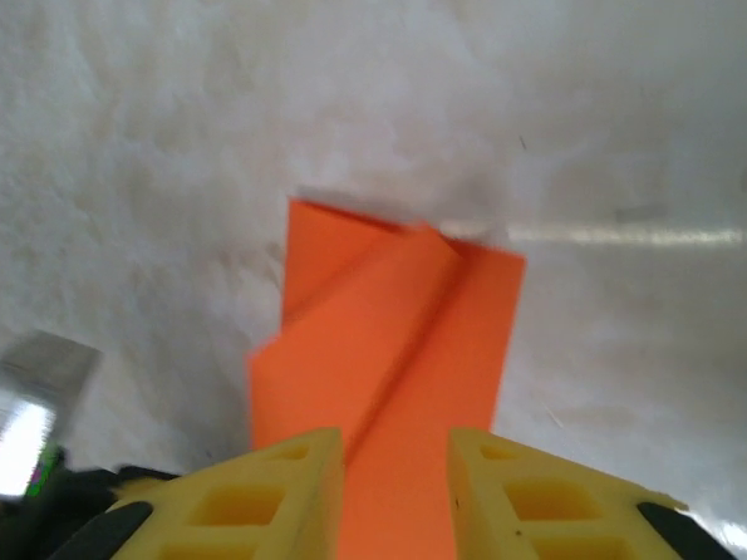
gripper axis vs the paper plane at (406, 320): inside 1 inch? -> yes
How far should the end effector advance along its axis to be level with the paper plane at (406, 320)? -> 2.5 inches
